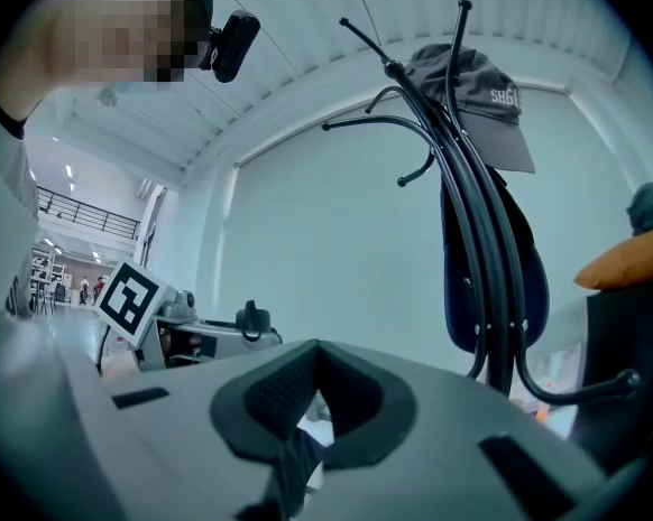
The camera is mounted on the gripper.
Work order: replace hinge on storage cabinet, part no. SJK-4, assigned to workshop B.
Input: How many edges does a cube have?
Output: Twelve edges
Input: For the surface at (311, 304) and the rack at pixel (479, 208), whose distance to the camera is larger?
Output: The surface at (311, 304)
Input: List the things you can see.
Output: I can see a coat stand, a grey cap, a dark blue item hanging on the stand, an orange cushion-like object, a black-and-white square marker, a railing and part of a person's arm.
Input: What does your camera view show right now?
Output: It shows a wide-angle view of a large bright room with a dark coat stand holding a cap, a black-and-white marker on the left, and part of a person at the left edge.
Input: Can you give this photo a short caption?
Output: A grey cap hangs on a dark coat stand in a bright, white-walled indoor space.
Input: What's the depth to the surface at (274, 133)? Measure in meters. A rough figure will do.
Output: 1.34 metres
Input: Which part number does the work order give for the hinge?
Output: SJK-4
